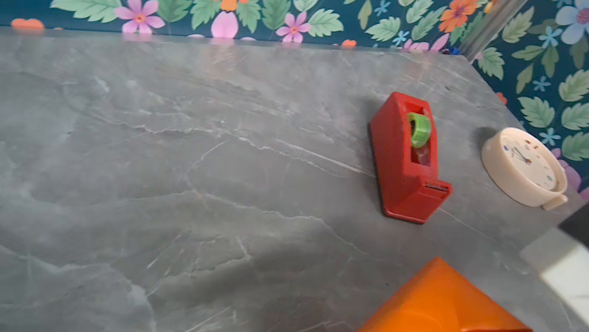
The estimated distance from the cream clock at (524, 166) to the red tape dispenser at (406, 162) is 11 in.
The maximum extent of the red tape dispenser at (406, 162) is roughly 6 in.
